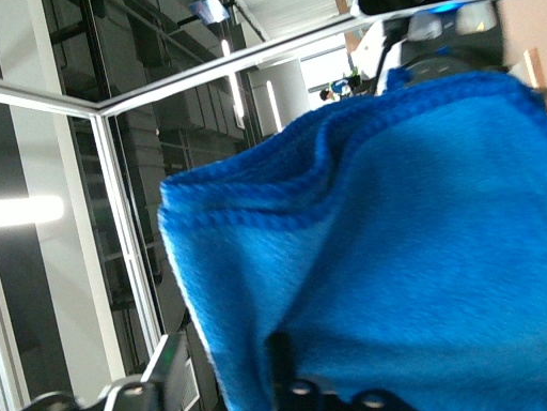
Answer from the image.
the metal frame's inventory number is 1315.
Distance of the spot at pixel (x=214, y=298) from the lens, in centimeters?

12.7 cm

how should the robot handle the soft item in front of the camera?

pinch it firmly by an edge or fold and move it slowly so it doesn't slip or snag.

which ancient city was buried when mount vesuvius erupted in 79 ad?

pompeii was buried by that eruption, along with nearby towns like herculaneum.

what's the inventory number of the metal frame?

it's 1315.

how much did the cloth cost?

i can't tell its price from a photo.

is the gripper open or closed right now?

i can't tell for sure, since only the dark parts at the bottom edge are visible and the cloth covers some of them.

